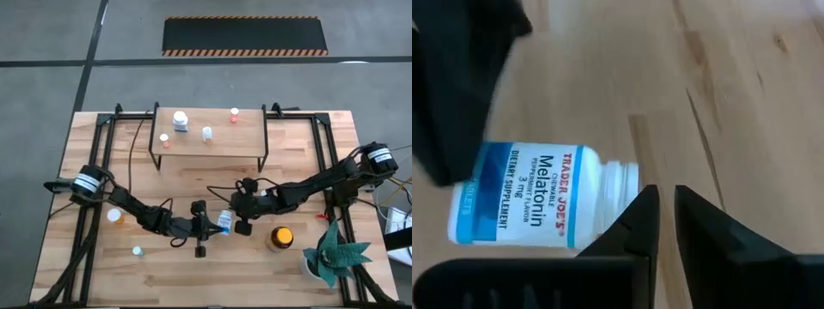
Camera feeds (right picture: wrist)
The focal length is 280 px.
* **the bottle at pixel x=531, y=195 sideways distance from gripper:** left by 62 mm
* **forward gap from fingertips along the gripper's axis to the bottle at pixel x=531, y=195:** 16 mm
